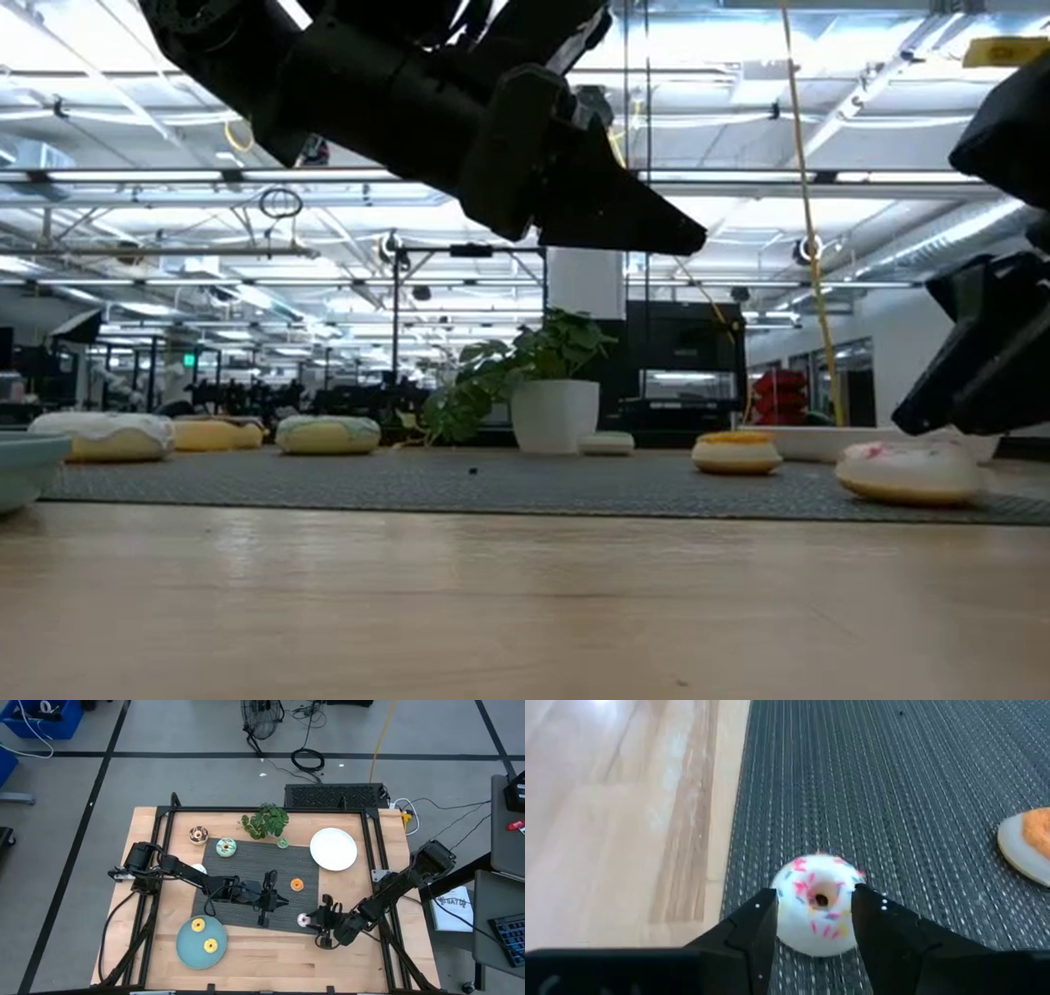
Operator: Which way and how far, horizontally and vertically, to line the fingers up with the white sprinkled donut at 818,903, in cm?
Robot: Right: 0.3 centimetres, down: 1.1 centimetres
Operator: At what distance from the camera does the white sprinkled donut at 818,903 appear, in cm?
Robot: Approx. 12.4 centimetres
